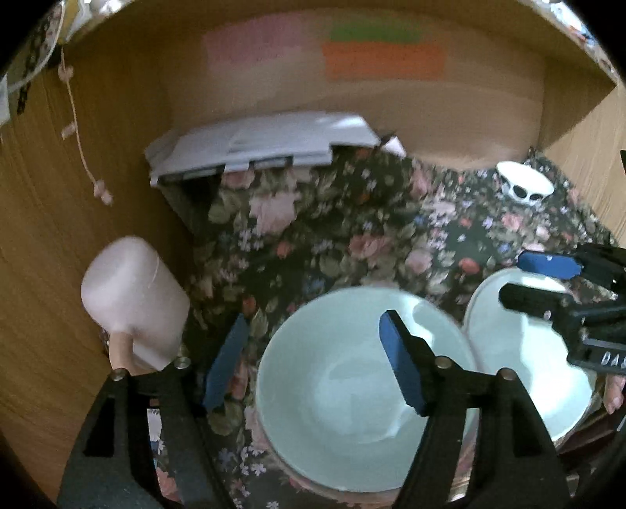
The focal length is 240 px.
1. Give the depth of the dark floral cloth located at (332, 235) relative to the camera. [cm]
32.4 centimeters
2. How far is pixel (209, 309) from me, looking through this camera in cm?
23.9 centimeters
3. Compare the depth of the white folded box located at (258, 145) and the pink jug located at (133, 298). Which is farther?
the white folded box
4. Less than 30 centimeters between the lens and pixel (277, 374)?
yes
